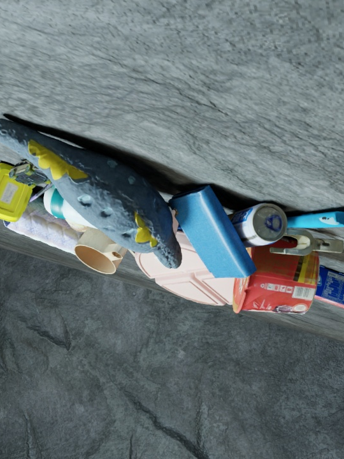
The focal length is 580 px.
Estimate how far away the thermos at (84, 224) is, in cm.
96.0
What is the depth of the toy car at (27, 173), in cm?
91.0
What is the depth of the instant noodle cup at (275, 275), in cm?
90.5
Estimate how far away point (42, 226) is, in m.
1.138
